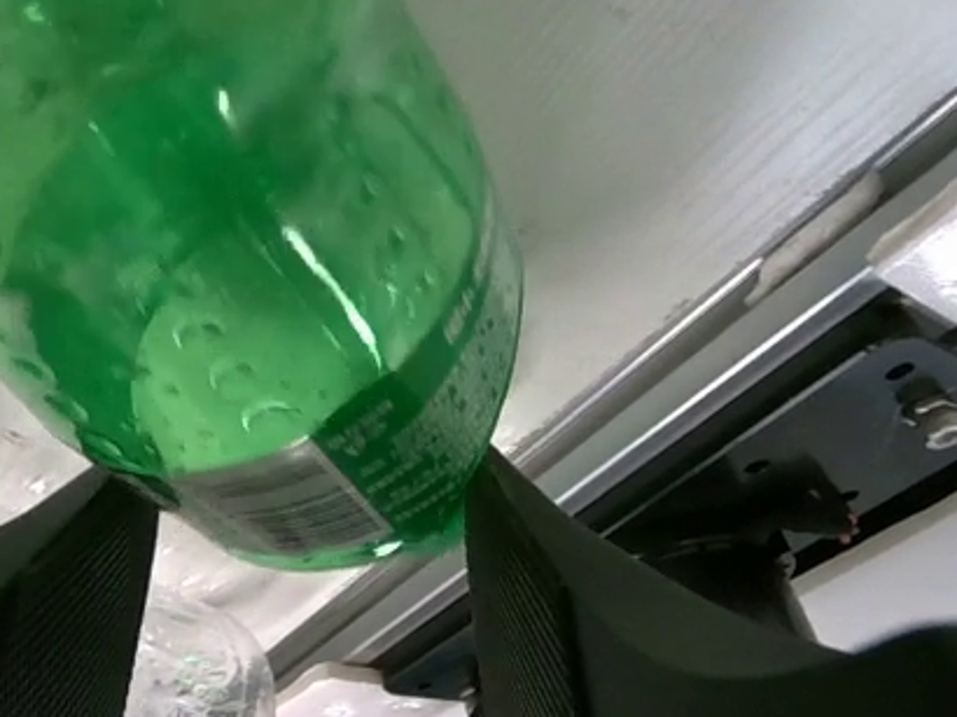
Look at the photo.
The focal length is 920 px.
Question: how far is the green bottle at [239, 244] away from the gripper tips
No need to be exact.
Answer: 0.06 m.

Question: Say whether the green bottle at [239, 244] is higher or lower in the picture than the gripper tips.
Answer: Higher.

